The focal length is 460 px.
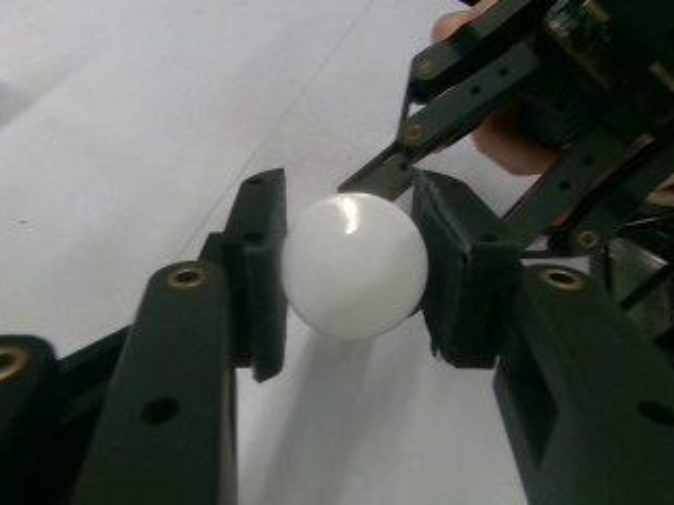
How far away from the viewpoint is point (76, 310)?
166 mm

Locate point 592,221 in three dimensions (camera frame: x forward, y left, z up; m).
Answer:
(0.143, -0.078, 0.009)

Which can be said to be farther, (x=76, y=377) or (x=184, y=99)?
(x=184, y=99)

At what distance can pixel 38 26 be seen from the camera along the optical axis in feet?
0.774

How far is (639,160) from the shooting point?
145 millimetres

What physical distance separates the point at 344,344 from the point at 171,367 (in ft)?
0.460

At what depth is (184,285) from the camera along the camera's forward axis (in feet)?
0.249

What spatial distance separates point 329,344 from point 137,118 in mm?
146

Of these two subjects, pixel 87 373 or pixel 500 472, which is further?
pixel 500 472

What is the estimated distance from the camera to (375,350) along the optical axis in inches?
7.80

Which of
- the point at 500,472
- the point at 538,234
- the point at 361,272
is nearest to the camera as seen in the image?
the point at 361,272

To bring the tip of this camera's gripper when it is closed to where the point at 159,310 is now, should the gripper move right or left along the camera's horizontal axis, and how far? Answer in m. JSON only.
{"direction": "left", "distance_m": 0.028}

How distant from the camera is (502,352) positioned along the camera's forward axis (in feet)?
0.282

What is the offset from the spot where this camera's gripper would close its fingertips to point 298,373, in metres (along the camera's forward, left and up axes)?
(0.073, 0.016, -0.053)

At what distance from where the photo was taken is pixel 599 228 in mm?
144

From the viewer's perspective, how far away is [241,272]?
3.35 inches

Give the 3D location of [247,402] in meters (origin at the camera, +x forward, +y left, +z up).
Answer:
(0.168, 0.033, -0.056)

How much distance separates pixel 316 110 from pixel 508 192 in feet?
0.420

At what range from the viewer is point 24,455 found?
5.2 centimetres

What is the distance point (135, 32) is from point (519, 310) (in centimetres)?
26.9

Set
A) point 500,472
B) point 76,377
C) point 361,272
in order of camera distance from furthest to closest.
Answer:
point 500,472, point 361,272, point 76,377

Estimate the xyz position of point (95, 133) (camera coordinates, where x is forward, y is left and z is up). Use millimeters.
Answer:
(211, 114, 56)

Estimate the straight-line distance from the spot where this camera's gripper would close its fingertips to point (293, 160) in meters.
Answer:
0.144

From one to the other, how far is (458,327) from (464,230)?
19 mm

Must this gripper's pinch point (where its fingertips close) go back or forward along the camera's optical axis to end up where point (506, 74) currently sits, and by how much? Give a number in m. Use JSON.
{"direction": "forward", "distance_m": 0.040}

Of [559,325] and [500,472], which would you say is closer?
[559,325]

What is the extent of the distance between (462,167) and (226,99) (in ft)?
0.484
